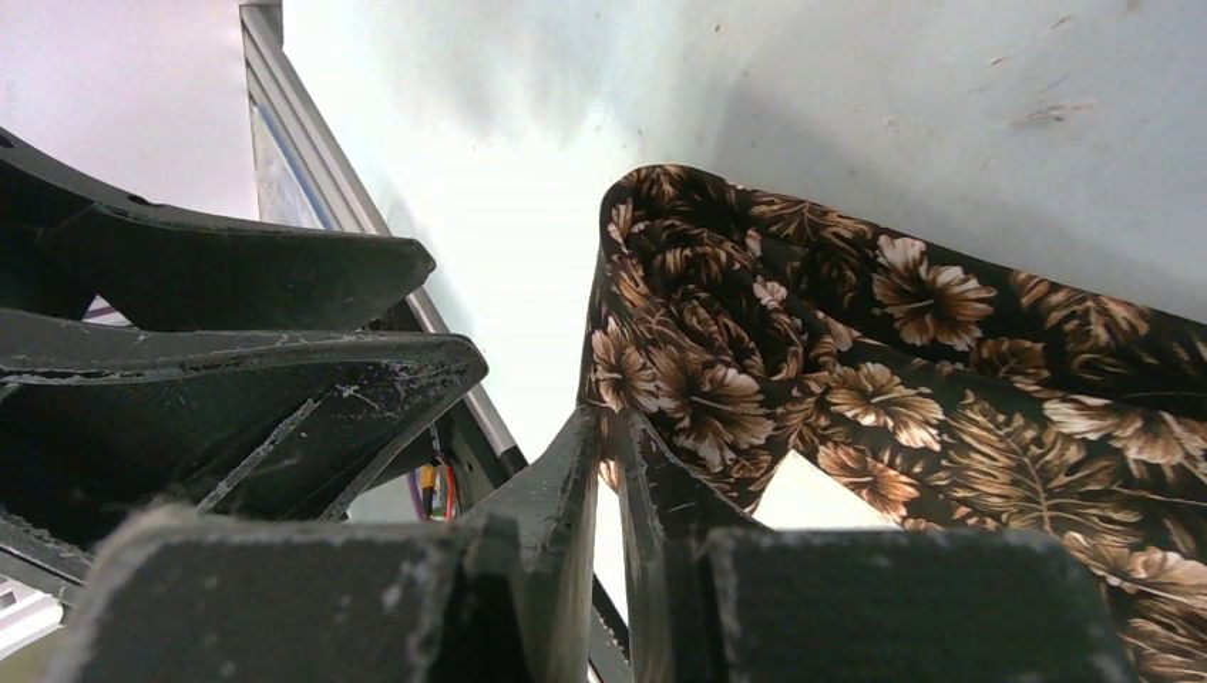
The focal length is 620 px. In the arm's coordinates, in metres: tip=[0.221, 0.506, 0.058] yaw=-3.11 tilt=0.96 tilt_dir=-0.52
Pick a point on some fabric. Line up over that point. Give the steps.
Fabric: at (987, 392)
Going straight down, the gripper lands at: (605, 415)
Gap right in the picture: about 0.069 m
Gap up in the picture: about 0.024 m
Picture right, in the arm's axes = (cos(yaw), sin(yaw)) = (cos(-3.11), sin(-3.11)) = (-1.000, -0.032)
Picture up, in the arm's axes = (-sin(yaw), cos(yaw)) = (0.032, -1.000)
Move = gap right * picture right + gap up * picture up = 0.069 * (-1.000, -0.032) + 0.024 * (0.032, -1.000) = (-0.068, -0.026) m
Target = tip + move = (0.221, 0.506) + (-0.068, -0.026) = (0.153, 0.480) m
Length of the move = sqrt((-0.068)^2 + (-0.026)^2) = 0.073 m
Lined up before moving (within 0.02 m)? 0.073 >= 0.02, so no
